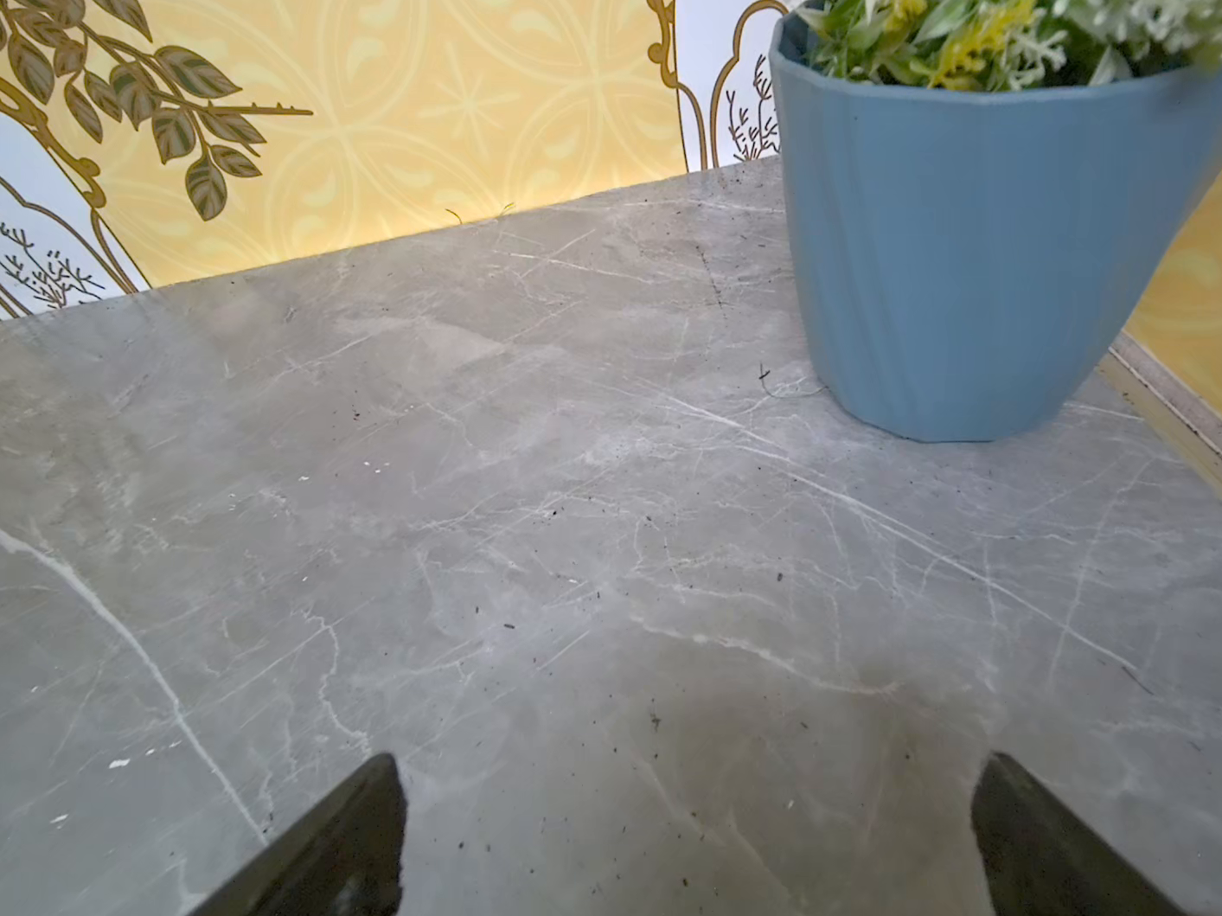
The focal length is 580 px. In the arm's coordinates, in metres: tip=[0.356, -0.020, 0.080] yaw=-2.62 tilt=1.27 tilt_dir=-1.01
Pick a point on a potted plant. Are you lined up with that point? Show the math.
Potted plant: pixel (1023, 87)
Where the gripper would land if lowered vertically: (717, 897)
Gap right in the image ≈ 0.088 m
Gap up in the image ≈ 0.121 m
Image right, in the arm's axes = (cos(yaw), sin(yaw)) = (cos(-2.62), sin(-2.62)) = (-0.867, -0.498)
Image up, in the arm's axes = (-sin(yaw), cos(yaw)) = (0.498, -0.867)
Move = gap right × image right + gap up × image up = 0.088 × (-0.867, -0.498) + 0.121 × (0.498, -0.867) = (-0.016, -0.149) m
New position = tip + move = (0.356, -0.020) + (-0.016, -0.149) = (0.340, -0.169) m
Length of the move = √((-0.016)² + (-0.149)²) = 0.150 m
Lined up (within 0.02 m)? 0.150 ≥ 0.02, so no
